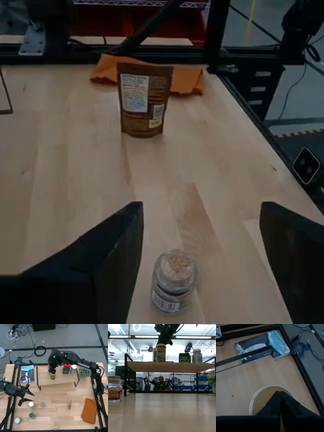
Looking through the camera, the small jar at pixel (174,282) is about two hundred forty-nine millimetres away.
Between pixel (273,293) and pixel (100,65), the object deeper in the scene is pixel (100,65).
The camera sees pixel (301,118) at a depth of two thousand eighty-three millimetres.
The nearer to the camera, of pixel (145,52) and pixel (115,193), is pixel (115,193).
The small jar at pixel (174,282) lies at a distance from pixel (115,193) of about one hundred seventy-three millimetres.
